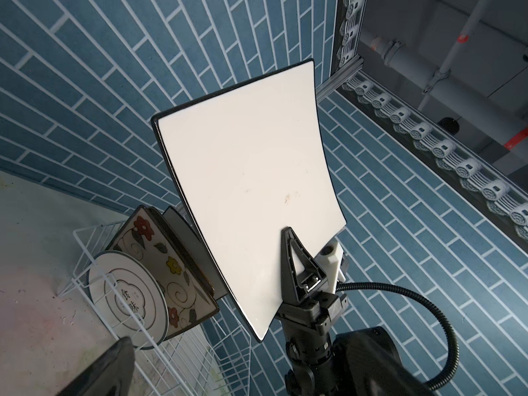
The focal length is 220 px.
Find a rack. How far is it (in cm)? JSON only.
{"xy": [188, 366], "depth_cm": 55.3}
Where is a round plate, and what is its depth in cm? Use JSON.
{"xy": [138, 289], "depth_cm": 38.1}
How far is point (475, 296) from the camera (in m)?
0.561
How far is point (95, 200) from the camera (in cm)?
64.8
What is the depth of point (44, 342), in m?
0.330
